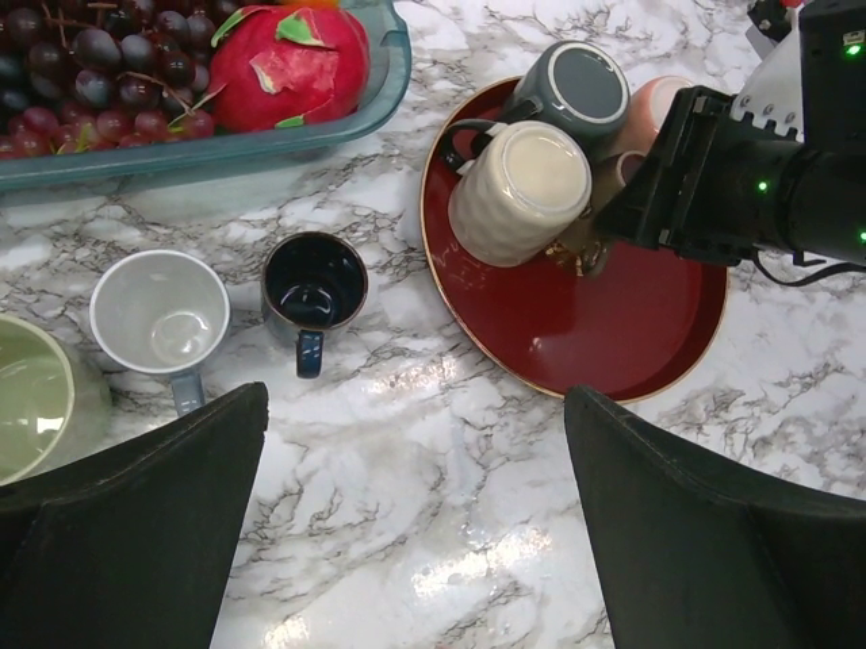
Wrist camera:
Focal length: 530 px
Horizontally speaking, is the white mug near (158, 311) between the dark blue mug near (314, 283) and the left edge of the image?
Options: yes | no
yes

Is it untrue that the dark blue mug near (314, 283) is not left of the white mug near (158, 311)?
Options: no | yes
no

